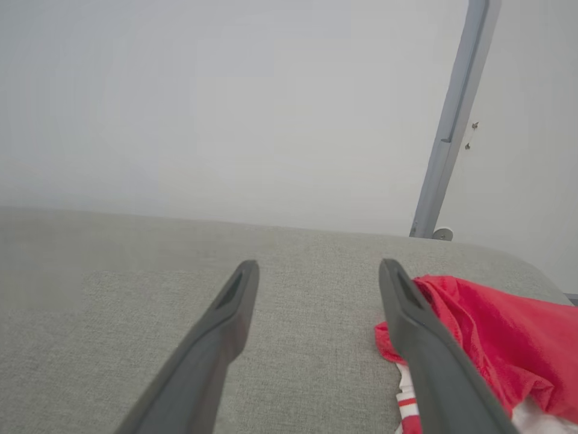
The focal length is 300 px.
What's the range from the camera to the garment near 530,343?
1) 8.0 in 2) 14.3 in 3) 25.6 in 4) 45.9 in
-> 1)
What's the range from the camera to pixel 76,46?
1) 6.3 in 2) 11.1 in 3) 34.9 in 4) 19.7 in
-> 4)
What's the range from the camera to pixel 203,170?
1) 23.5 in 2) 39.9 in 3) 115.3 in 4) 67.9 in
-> 1)
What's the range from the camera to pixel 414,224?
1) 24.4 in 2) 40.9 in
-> 1)
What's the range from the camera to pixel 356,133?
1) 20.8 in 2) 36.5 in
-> 1)
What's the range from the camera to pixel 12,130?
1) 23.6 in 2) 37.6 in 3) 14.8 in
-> 1)
